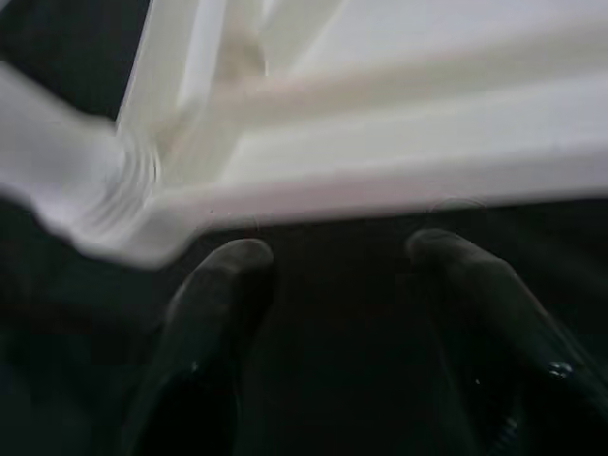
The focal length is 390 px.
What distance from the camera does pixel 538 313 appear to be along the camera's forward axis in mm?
62

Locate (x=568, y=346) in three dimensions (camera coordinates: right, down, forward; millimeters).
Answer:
(38, 18, 58)

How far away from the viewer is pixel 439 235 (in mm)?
93

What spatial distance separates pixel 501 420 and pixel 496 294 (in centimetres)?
2.0

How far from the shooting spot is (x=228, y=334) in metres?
0.063

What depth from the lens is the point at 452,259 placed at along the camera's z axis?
0.261ft

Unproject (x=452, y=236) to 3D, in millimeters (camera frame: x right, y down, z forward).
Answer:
(34, 2, 92)

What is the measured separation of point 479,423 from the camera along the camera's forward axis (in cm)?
6.8

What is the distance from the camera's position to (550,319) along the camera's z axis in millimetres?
62

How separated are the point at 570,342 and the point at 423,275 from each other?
0.036m

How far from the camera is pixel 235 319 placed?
0.066m

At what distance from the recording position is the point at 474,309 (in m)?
0.068

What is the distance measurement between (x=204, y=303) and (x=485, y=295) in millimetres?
48

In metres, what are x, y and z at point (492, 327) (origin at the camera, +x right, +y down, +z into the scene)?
(0.030, 0.016, 0.063)

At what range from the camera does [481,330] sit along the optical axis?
2.59 inches

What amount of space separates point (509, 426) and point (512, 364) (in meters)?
0.011
